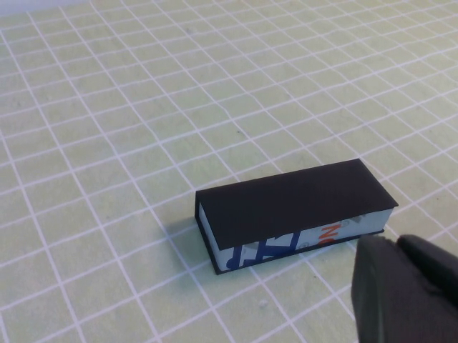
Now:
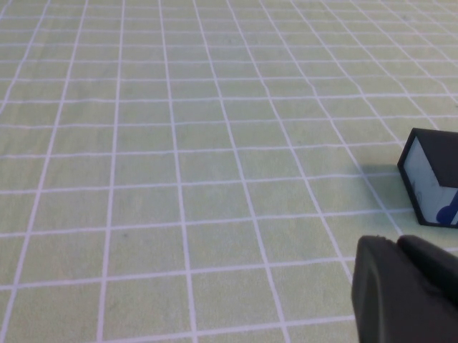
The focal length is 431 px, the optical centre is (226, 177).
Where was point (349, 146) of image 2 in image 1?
[153, 208]
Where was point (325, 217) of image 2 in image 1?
[140, 297]
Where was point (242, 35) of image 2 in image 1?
[31, 92]
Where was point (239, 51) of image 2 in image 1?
[31, 115]
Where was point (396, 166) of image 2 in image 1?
[193, 217]
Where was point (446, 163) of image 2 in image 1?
[223, 223]
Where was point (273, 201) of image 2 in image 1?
[92, 296]
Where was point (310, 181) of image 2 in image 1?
[123, 260]
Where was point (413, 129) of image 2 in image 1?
[196, 192]
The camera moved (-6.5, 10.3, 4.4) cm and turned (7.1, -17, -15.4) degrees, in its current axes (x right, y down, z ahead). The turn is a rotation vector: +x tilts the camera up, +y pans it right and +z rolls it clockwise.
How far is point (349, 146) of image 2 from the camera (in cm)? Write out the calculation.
Same point in image 1: (153, 208)
Lens distortion: small
Corrected for the turn = (153, 208) rotated by (-7.1, 17, 15.4) degrees = (267, 258)
Parallax in y = 258 - 146 = 112 px
Pixels from centre = 258 - 177 = 81 px
Depth = (focal length * move down - pixels from centre * move ahead) / parallax = (431 * 10.3 - 81 * 4.4) / 112 = (4439.3 - 356.4) / 112 = 4082.9 / 112 = 36.5 cm
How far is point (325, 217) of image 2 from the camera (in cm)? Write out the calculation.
Same point in image 1: (140, 297)
Lens distortion: small
Corrected for the turn = (140, 297) rotated by (-7.1, 17, 15.4) degrees = (230, 342)
Parallax in y = 342 - 217 = 125 px
Pixels from centre = 342 - 177 = 165 px
Depth = (focal length * move down - pixels from centre * move ahead) / parallax = (431 * 10.3 - 165 * 4.4) / 125 = (4439.3 - 726) / 125 = 3713.3 / 125 = 29.7 cm
